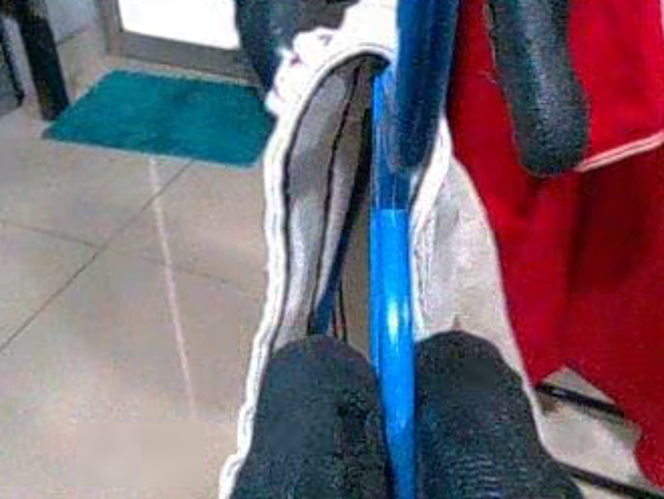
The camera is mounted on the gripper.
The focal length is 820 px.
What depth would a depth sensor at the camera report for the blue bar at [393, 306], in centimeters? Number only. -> 9.4
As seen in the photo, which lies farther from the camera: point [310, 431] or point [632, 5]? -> point [632, 5]
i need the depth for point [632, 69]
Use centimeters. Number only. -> 71.0
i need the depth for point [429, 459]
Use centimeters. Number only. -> 7.3
